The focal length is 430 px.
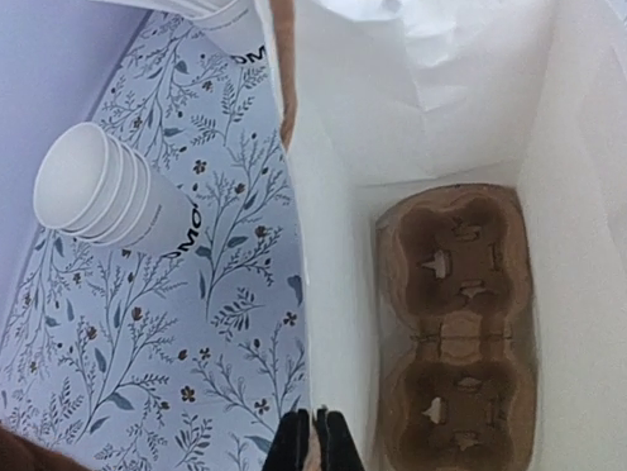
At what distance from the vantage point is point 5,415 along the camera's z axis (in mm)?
465

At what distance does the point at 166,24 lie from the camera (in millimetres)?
542

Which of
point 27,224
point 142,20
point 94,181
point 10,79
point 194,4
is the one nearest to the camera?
point 94,181

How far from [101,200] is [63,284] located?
10.51 inches

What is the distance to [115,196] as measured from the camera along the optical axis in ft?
0.95

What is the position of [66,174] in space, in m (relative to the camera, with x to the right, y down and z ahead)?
(-0.208, -0.049, 0.319)

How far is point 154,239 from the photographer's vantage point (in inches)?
13.98

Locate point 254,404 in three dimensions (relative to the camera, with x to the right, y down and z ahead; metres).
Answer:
(-0.052, 0.151, 0.364)

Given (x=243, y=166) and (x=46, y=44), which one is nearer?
(x=243, y=166)

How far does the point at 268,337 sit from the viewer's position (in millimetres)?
376

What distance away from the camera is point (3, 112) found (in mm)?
442

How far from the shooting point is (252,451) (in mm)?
353

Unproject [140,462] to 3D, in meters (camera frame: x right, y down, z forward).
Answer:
(-0.178, 0.239, 0.384)

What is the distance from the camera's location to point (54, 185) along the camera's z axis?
0.31 meters

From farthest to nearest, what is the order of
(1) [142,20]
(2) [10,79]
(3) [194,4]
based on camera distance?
1. (1) [142,20]
2. (2) [10,79]
3. (3) [194,4]

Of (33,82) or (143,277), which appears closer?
(143,277)

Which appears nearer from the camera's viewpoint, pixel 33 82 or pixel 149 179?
pixel 149 179

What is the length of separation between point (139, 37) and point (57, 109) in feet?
0.53

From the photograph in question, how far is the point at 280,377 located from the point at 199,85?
0.34 m

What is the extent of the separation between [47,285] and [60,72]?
29.2 cm

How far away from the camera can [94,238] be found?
0.30m

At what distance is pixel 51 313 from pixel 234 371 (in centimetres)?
27.8

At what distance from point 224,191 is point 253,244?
6.8cm
